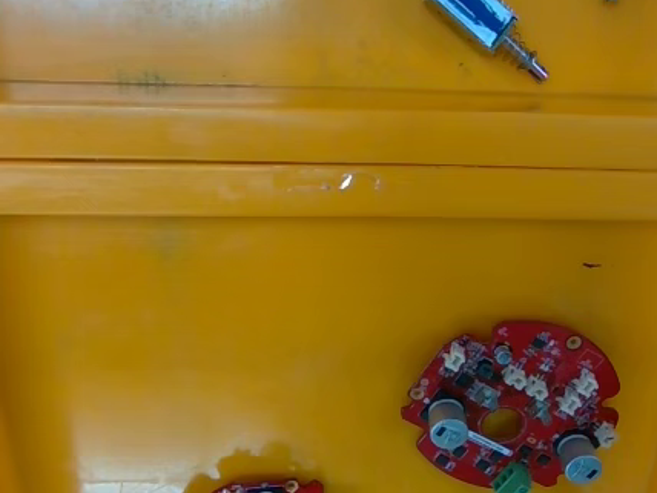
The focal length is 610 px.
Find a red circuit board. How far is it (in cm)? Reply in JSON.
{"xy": [472, 372], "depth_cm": 25.6}
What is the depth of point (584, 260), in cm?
25.5
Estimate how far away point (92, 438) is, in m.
0.27
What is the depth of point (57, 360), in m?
0.26
